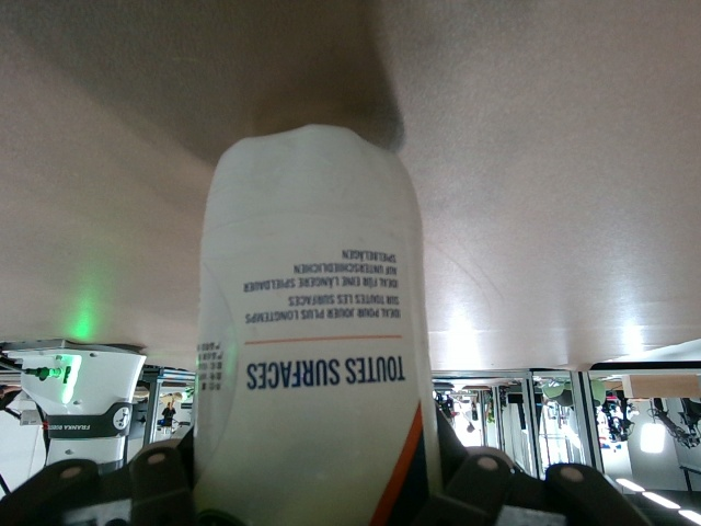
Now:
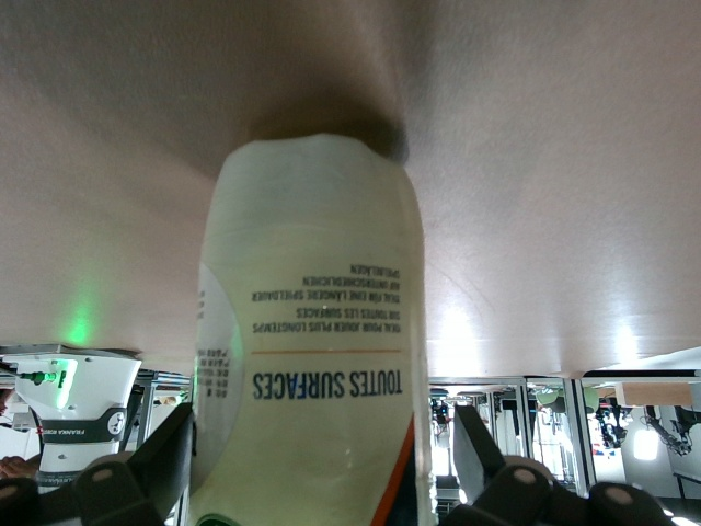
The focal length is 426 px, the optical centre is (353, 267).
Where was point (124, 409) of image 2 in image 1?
[129, 404]
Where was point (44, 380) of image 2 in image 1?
[49, 376]
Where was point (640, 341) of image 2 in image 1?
[649, 331]
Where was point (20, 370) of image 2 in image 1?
[25, 366]
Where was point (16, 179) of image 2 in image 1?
[10, 159]
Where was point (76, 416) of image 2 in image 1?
[81, 412]
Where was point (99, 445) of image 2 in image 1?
[105, 440]
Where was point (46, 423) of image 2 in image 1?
[52, 419]
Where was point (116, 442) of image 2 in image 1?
[122, 437]
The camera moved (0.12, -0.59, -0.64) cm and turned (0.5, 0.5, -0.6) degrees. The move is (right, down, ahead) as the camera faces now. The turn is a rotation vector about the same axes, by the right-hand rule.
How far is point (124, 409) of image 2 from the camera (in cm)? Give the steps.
Same point in image 1: (129, 404)
Lens distortion: small
Corrected for the turn = (129, 404) rotated by (-0.5, -0.5, 0.6) degrees = (122, 406)
Shift in y = 406 − 409 = -3 px, too small to triangulate
Depth by eye ≈ 73.8 cm
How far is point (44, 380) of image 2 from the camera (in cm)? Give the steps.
Same point in image 1: (49, 376)
Lens distortion: small
Corrected for the turn = (49, 376) rotated by (-0.5, -0.5, 0.6) degrees = (42, 377)
Shift in y = 377 − 380 = -3 px, too small to triangulate
Depth by eye ≈ 68.0 cm
